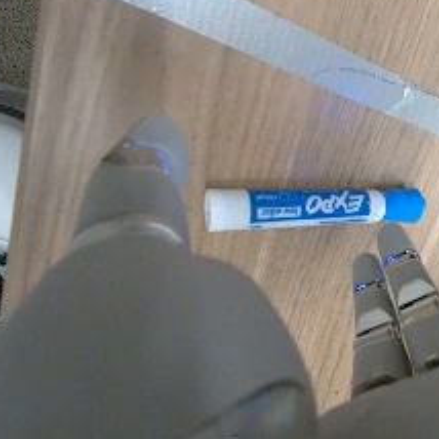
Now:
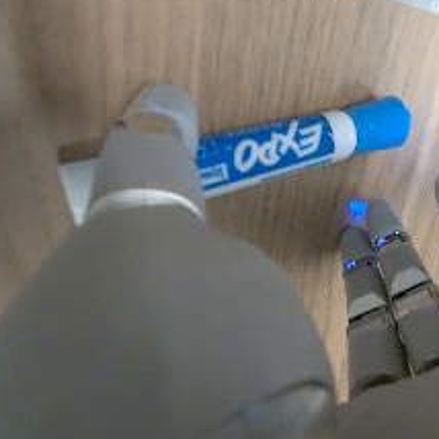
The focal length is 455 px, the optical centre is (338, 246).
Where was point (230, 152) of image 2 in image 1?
[304, 201]
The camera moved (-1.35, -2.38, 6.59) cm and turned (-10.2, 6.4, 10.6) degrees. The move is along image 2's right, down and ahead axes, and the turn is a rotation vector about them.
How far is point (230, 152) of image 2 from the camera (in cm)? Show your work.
Same point in image 1: (304, 201)
Lens distortion: small, but non-square pixels can throw off triangulation
Estimated depth ≈ 12.3 cm
